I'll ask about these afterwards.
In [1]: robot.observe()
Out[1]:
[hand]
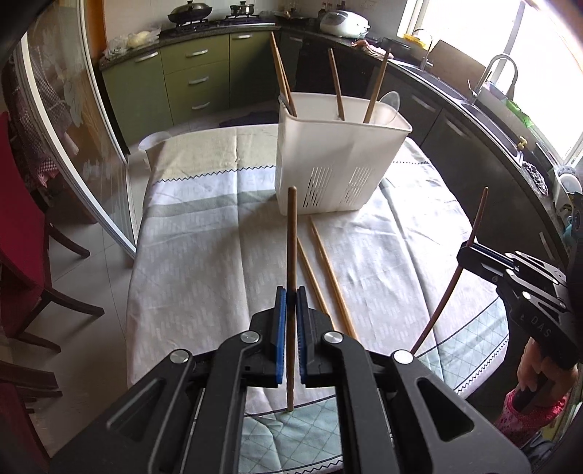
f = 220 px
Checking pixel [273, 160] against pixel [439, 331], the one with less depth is pixel [439, 331].
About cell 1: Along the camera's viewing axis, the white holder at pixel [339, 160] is 23 centimeters out.
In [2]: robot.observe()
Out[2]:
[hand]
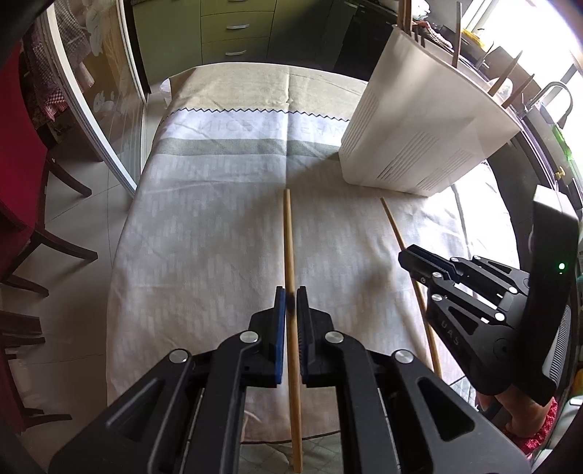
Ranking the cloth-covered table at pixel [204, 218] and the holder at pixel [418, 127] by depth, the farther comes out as the cloth-covered table.
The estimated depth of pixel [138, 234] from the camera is 17 centimeters.
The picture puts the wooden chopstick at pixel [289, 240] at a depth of 16 centimeters.
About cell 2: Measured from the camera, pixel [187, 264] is 17 centimeters away.
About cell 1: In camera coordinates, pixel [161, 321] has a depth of 22 centimeters.
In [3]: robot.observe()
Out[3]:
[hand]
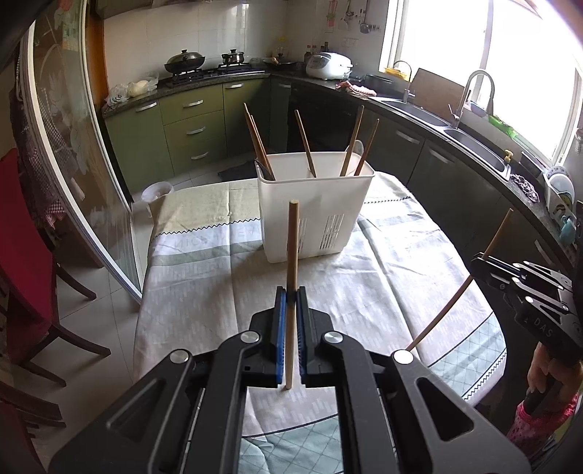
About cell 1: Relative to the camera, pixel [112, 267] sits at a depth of 92 centimeters.
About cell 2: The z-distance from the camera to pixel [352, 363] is 6 centimeters.
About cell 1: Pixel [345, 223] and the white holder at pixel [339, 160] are 11 centimeters apart.
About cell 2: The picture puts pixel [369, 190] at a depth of 23 centimeters.
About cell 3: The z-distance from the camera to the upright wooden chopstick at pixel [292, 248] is 12 centimeters.
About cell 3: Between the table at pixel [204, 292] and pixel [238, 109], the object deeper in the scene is pixel [238, 109].
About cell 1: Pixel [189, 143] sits 38 centimeters from the camera.
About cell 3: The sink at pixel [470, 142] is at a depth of 84 centimeters.
